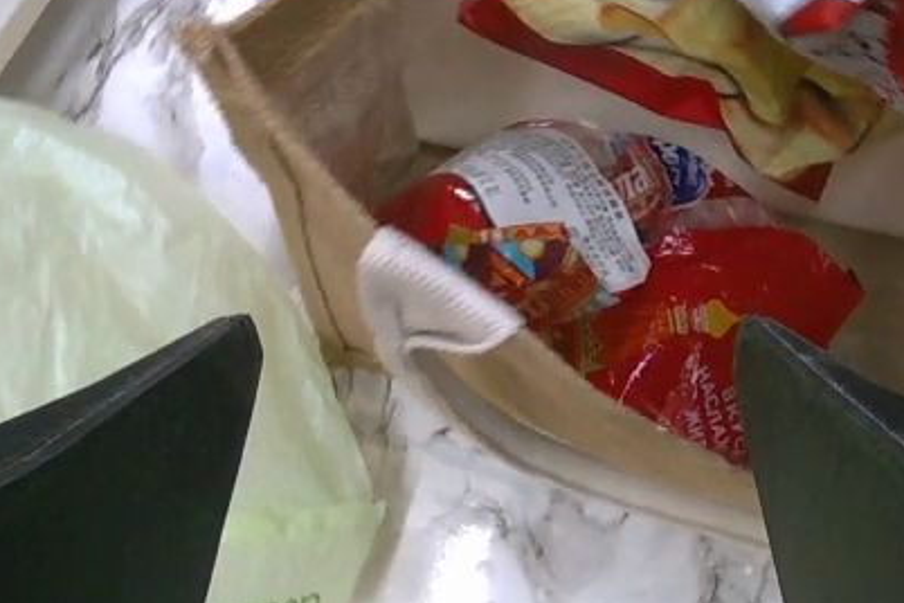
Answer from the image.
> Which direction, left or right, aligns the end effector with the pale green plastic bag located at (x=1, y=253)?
left
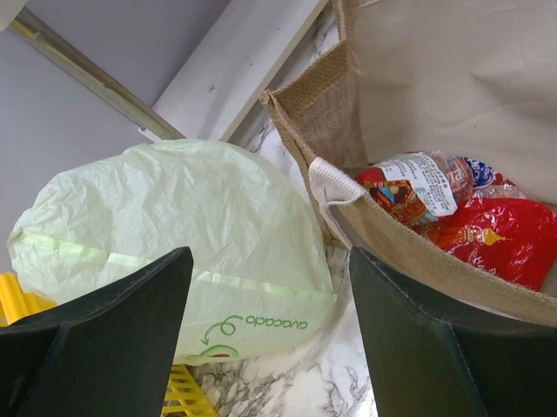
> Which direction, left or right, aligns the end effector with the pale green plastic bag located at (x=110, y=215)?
left
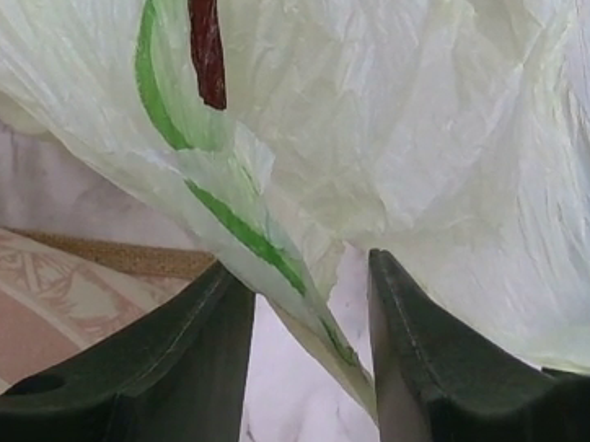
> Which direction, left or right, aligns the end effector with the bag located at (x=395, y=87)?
right
